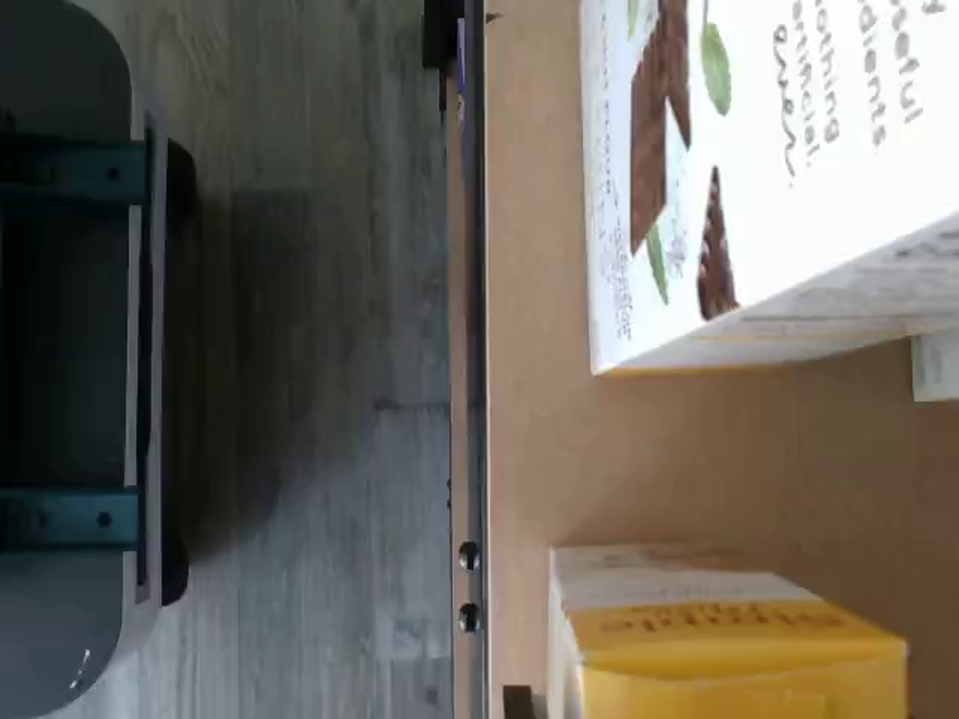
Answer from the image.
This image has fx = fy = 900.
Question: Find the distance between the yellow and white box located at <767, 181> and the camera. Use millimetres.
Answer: Around 114 millimeters.

